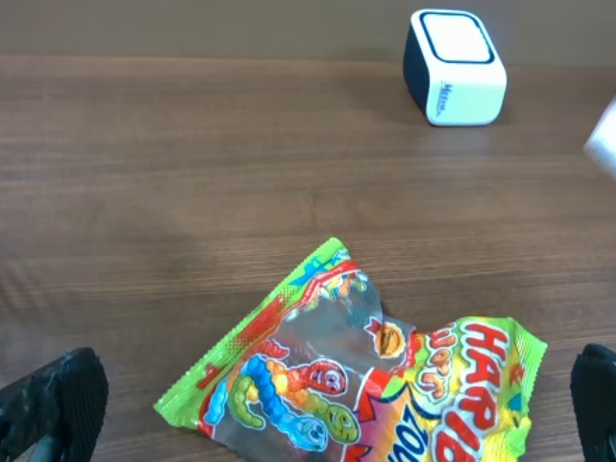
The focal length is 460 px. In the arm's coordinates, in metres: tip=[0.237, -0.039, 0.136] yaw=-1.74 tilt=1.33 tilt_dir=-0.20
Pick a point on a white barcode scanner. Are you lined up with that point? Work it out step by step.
White barcode scanner: pixel (454, 70)
Spot straight below the gripper: below the picture
Gap right in the picture ≈ 0.126 m
Gap up in the picture ≈ 0.399 m
Picture right, in the arm's axes = (cos(yaw), sin(yaw)) = (cos(-1.74), sin(-1.74)) = (-0.168, -0.986)
Picture up, in the arm's axes = (-sin(yaw), cos(yaw)) = (0.986, -0.168)
Move = gap right × picture right + gap up × picture up = 0.126 × (-0.168, -0.986) + 0.399 × (0.986, -0.168) = (0.372, -0.191) m
Goal = tip + move = (0.237, -0.039) + (0.372, -0.191) = (0.609, -0.230) m
Distance to move = √(0.372² + (-0.191)²) = 0.418 m
Lined up (within 0.02 m)? 0.418 ≥ 0.02, so no
